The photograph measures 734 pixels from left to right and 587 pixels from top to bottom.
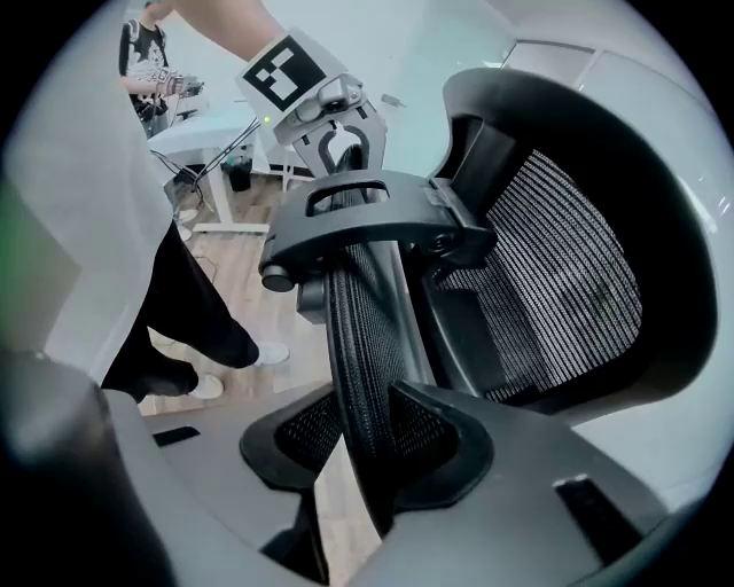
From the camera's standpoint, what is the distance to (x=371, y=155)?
166 mm

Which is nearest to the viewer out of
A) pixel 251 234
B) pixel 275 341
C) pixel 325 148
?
pixel 325 148

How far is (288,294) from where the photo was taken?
0.914 m

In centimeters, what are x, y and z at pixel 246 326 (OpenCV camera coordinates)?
(-62.2, 17.4, 76.9)

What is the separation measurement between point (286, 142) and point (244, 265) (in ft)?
3.263

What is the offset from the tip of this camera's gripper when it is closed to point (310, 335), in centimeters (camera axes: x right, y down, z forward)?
(-29.0, 17.0, 74.6)

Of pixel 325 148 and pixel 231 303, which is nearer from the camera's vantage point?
pixel 325 148

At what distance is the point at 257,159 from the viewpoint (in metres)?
0.557

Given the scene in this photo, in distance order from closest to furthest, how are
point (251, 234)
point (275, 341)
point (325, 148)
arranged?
point (325, 148) < point (275, 341) < point (251, 234)

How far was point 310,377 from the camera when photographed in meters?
0.756

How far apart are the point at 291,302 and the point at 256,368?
1.261 ft

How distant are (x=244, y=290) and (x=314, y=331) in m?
0.460

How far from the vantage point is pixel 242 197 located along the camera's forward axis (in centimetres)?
118.0

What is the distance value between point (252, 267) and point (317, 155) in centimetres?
98.0

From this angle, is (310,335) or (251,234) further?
(251,234)

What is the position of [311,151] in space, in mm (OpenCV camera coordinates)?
(-64, -157, 158)

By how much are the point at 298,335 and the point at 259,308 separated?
256 millimetres

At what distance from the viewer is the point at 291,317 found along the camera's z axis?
0.864m

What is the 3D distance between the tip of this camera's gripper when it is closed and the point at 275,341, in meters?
0.840

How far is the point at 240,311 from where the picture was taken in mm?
788

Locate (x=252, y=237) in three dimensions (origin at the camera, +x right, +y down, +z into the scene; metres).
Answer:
(-0.768, -0.362, 1.005)

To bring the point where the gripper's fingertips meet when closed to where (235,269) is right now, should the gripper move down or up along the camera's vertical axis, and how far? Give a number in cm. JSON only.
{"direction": "up", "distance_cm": 18.3}

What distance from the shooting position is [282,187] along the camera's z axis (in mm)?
1333

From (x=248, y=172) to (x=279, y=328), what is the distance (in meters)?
1.354

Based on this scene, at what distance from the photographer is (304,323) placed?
0.867 metres
